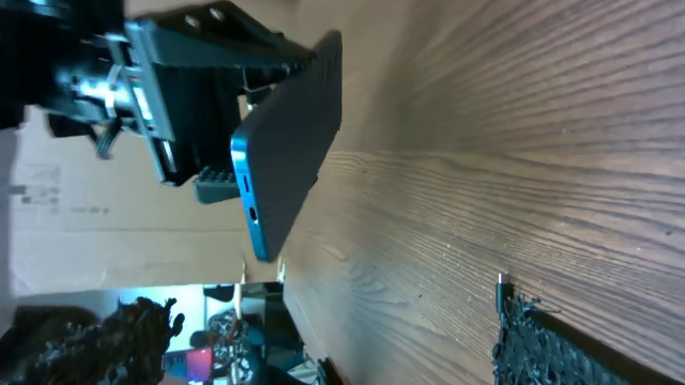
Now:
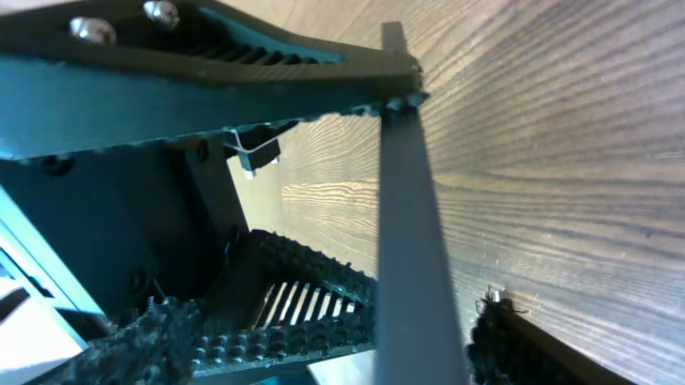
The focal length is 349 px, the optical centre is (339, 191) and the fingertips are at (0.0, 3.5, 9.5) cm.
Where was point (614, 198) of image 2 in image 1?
[640, 192]
